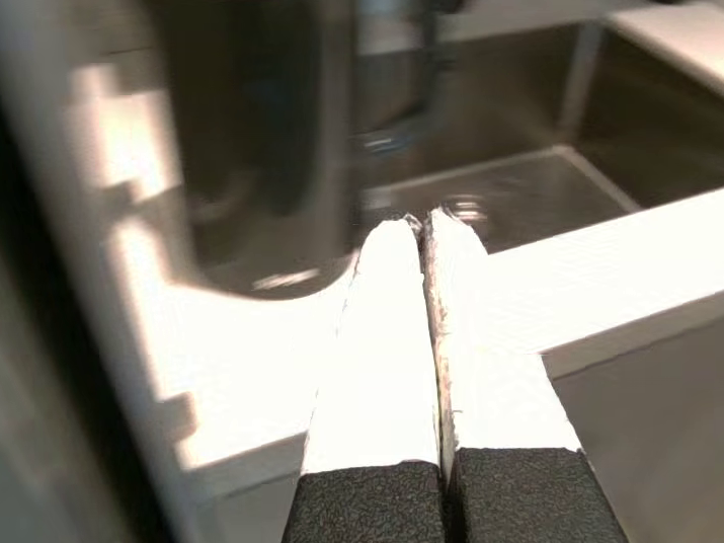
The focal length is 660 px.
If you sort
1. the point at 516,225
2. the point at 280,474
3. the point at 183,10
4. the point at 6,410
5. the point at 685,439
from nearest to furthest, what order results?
the point at 6,410 → the point at 183,10 → the point at 280,474 → the point at 685,439 → the point at 516,225

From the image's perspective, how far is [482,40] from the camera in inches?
33.62

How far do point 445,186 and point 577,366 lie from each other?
0.51 meters

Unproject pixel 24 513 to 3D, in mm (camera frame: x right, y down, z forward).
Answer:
(-122, 88, 236)

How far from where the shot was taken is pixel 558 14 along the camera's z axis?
0.89m

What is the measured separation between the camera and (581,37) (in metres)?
0.91

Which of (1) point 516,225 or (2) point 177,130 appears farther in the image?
(1) point 516,225

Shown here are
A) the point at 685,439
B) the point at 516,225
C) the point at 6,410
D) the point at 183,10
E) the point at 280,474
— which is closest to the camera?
the point at 6,410

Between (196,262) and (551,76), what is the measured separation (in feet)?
2.16

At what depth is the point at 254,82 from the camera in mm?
362

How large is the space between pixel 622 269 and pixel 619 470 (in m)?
0.30

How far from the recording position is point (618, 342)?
48.6cm

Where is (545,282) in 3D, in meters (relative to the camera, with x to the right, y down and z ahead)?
(0.140, 0.008, 0.502)

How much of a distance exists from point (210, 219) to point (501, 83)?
0.60 meters

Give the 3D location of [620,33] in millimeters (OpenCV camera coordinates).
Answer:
(344, -315, 874)

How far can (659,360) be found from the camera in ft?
1.85

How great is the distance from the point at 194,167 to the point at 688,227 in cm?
40.6

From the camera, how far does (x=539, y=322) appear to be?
0.47m

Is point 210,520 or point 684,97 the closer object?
point 210,520

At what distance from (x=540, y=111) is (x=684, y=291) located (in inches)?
21.09

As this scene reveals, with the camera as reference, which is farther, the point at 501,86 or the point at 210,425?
the point at 501,86

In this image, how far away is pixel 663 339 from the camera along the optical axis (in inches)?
20.03

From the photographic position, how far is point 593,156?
3.193ft
